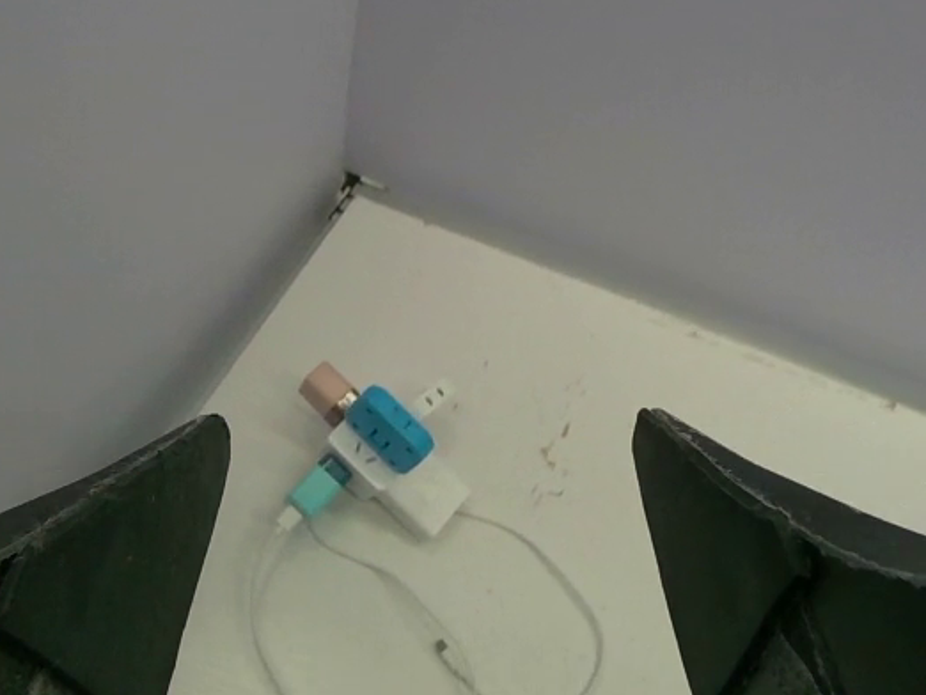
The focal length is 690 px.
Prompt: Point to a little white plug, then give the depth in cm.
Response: [437, 394], 55.9 cm

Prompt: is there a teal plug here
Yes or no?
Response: Yes

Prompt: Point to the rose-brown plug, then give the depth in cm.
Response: [327, 392], 54.0 cm

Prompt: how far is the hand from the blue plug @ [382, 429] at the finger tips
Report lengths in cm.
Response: 35.5

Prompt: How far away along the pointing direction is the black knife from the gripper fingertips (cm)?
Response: Not found

